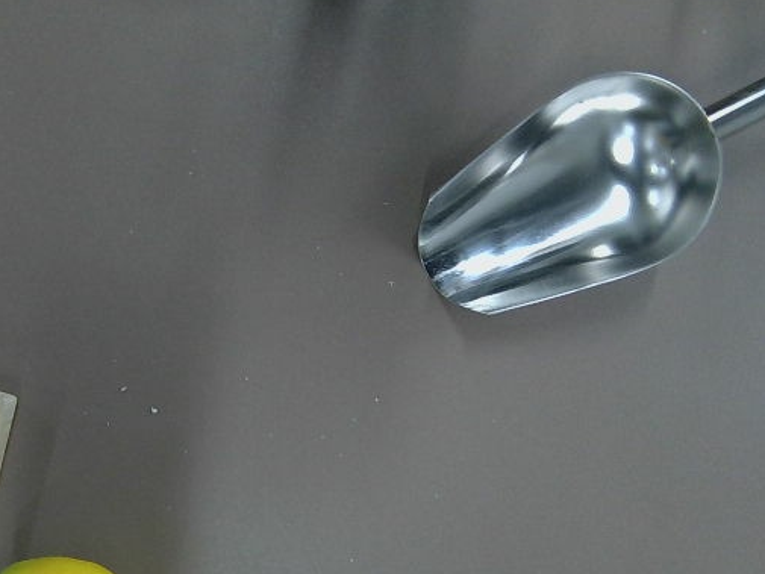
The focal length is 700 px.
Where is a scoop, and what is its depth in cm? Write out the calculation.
Pixel: (568, 191)
Edge pixels: (570, 88), (658, 264)
Size in pixels = sqrt((658 - 570)**2 + (264 - 88)**2) = 197 px
Physical size ~ 9.9 cm
Distance from the camera = focal length * physical size / size in pixels = 700 * 9.9 / 197 = 35.2 cm
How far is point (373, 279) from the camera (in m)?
0.378
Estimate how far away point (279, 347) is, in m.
0.375
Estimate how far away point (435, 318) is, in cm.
38.0
